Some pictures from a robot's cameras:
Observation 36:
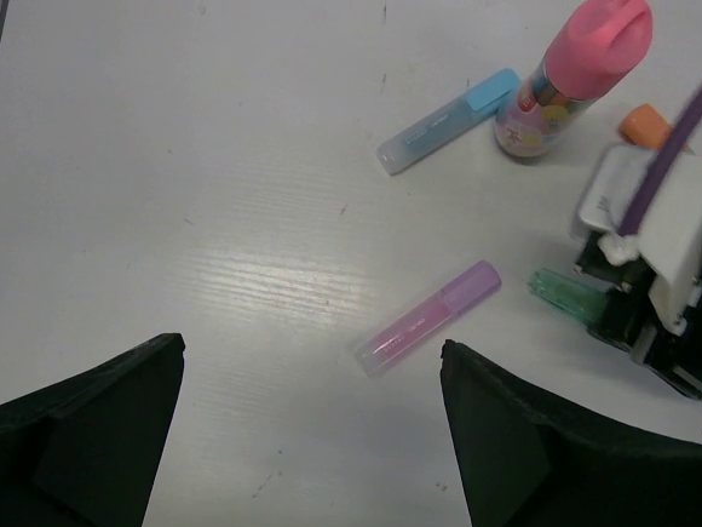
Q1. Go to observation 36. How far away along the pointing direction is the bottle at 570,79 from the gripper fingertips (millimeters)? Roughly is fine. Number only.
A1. 167

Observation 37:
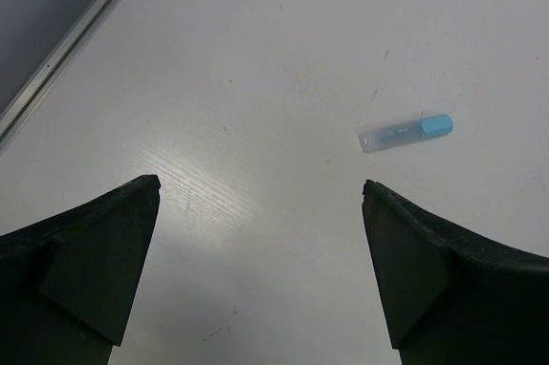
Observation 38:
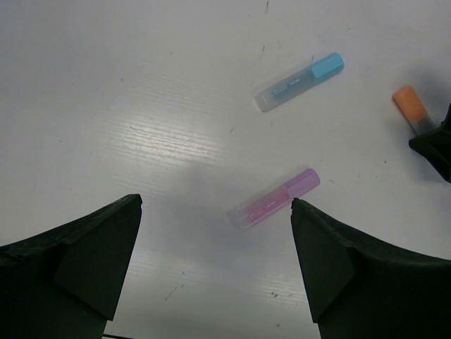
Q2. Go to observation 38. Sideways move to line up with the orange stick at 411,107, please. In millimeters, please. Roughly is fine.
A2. 238 right

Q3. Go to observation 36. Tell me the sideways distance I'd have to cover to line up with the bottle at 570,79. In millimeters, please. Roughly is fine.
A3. 134 right

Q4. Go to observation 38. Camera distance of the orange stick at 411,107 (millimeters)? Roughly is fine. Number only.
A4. 344

